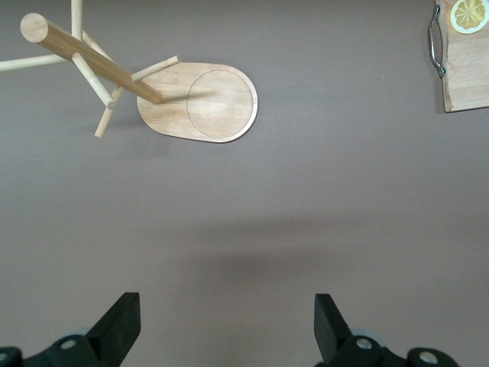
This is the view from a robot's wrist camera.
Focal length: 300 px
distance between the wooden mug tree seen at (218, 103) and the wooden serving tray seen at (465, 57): 0.418 m
